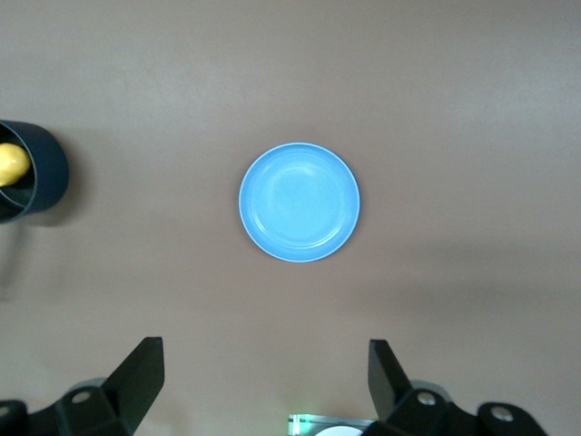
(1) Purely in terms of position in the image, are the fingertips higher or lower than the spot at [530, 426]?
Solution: higher
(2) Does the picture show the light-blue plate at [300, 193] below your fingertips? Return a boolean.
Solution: false
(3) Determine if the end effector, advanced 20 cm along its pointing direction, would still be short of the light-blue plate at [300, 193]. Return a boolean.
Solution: true
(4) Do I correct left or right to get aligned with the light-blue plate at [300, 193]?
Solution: right
